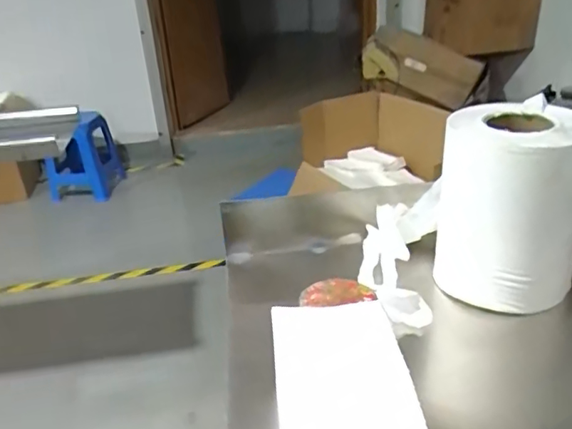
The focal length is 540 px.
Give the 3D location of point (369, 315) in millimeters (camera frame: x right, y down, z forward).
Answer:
(85, 103, 565)

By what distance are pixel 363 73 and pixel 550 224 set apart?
6.181ft

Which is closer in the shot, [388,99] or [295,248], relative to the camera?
[295,248]

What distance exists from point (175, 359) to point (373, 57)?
1516mm

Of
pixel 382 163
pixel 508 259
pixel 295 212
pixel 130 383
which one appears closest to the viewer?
pixel 508 259

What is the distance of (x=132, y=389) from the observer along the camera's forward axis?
6.643 ft

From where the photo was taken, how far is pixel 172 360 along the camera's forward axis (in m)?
2.04

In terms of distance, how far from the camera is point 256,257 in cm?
88.7

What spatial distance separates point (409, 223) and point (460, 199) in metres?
0.11

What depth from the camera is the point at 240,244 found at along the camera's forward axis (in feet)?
2.90

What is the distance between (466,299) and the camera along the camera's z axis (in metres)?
0.75

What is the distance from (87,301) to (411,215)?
1992 millimetres

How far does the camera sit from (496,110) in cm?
73.6

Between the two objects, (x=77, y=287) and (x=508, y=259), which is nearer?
(x=508, y=259)

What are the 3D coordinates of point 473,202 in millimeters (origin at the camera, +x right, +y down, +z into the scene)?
(249, -17, 741)

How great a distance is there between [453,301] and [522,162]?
0.752 feet

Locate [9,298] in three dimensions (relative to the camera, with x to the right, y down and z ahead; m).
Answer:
(-1.264, 0.387, 2.418)

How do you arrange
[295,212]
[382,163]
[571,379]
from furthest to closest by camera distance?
[382,163]
[295,212]
[571,379]

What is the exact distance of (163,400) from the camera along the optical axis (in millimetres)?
2038

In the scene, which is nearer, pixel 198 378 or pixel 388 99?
pixel 198 378

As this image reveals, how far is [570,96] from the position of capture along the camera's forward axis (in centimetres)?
210.1

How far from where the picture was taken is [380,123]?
2.44 meters

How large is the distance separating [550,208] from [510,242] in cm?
6.1
